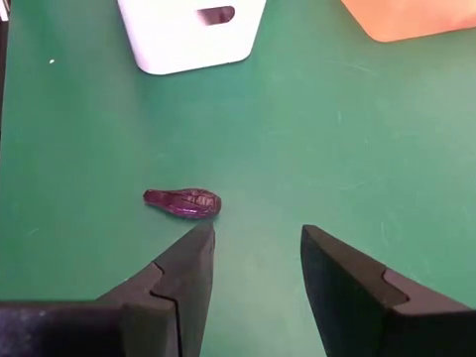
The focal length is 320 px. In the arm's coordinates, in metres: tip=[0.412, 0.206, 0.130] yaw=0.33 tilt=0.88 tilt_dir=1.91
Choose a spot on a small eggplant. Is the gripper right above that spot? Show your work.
Small eggplant: pixel (192, 203)
Spot straight below the gripper: (248, 300)
Error right in the image ≈ -0.041 m
Error up in the image ≈ 0.066 m
Image right, in the arm's axes = (cos(yaw), sin(yaw)) = (cos(0.33), sin(0.33)) = (0.946, 0.324)
Image up, in the arm's axes = (-sin(yaw), cos(yaw)) = (-0.324, 0.946)
Move = error right × image right + error up × image up = -0.041 × (0.946, 0.324) + 0.066 × (-0.324, 0.946) = (-0.060, 0.049) m
New position = tip + move = (0.412, 0.206) + (-0.060, 0.049) = (0.352, 0.255) m
Distance to move = √((-0.060)² + 0.049²) = 0.077 m
Lined up (within 0.02 m)? 0.077 ≥ 0.02, so no
